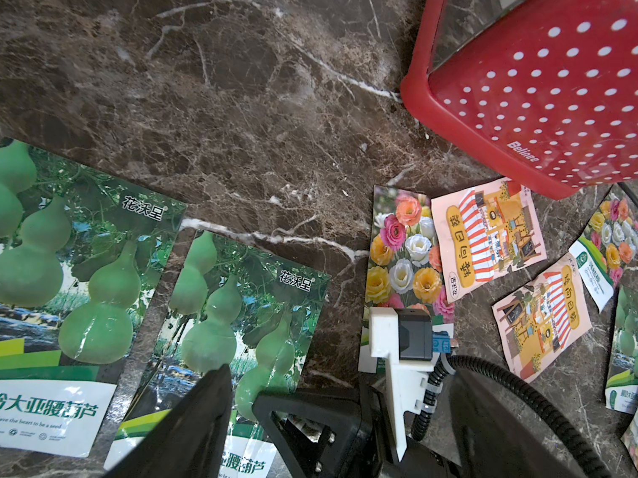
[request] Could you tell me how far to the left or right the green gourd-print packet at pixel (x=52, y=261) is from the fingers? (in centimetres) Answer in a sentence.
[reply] The left/right displacement of the green gourd-print packet at pixel (x=52, y=261) relative to the tool tip is 19.3 cm to the left.
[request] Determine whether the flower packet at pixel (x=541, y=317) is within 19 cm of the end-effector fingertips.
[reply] Nope.
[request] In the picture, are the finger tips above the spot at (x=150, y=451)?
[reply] Yep.
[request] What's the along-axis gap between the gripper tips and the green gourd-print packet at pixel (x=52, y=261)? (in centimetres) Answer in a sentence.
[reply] The approach-axis offset between the TCP and the green gourd-print packet at pixel (x=52, y=261) is 9.9 cm.
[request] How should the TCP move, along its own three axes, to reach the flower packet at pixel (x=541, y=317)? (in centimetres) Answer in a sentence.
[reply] Measured from the fingertips in the gripper frame, the flower packet at pixel (x=541, y=317) lies 26.9 cm to the right, 18.2 cm down and 21.9 cm forward.
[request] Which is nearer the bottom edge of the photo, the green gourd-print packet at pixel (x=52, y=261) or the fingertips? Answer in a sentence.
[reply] The fingertips are closer to the bottom edge than the green gourd-print packet at pixel (x=52, y=261).
